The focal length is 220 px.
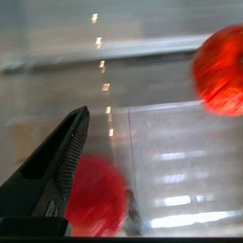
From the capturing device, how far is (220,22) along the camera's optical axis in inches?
8.45

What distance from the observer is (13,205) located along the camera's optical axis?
7.0 centimetres

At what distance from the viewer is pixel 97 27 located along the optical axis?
0.744ft

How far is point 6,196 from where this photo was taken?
0.073 meters

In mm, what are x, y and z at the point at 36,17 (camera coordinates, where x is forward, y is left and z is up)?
(235, 84, 104)

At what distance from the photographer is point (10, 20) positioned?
9.38 inches

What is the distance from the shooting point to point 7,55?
24.0cm

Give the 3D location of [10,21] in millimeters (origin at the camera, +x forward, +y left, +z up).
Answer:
(238, 110, 100)

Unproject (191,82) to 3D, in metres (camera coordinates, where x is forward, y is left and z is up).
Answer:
(0.221, -0.073, 0.041)

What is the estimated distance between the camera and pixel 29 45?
237mm

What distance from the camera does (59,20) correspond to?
0.759ft

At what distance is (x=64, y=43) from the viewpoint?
23.2cm
